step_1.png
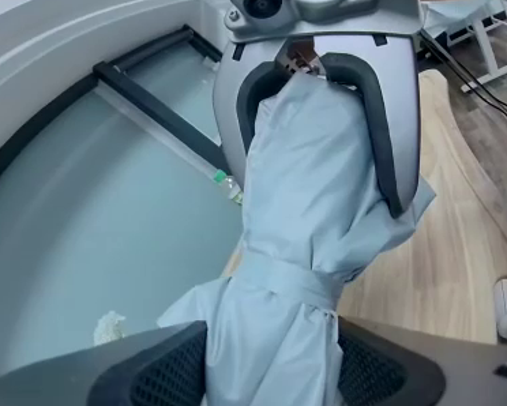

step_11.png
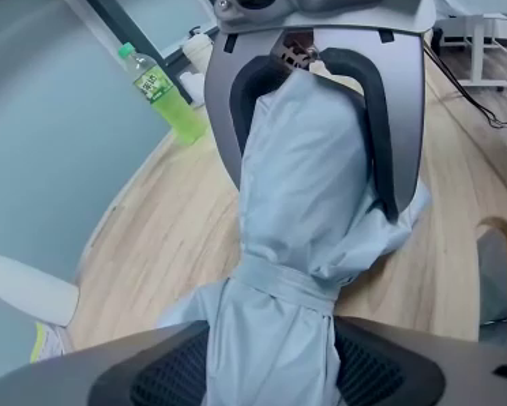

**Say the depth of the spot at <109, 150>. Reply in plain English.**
Roughly 76.7 cm from the viewpoint.

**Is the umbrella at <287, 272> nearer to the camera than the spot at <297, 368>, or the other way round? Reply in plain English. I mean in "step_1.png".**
The spot at <297, 368> is nearer.

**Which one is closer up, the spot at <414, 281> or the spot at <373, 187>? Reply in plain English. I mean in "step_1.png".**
The nearer one is the spot at <373, 187>.

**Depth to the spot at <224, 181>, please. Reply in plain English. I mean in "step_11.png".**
About 27.1 cm.

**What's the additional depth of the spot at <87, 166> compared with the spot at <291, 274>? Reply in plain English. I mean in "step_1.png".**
Approximately 68.9 cm.

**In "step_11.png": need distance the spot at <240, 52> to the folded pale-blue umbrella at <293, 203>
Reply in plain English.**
I'd say 8.8 cm.

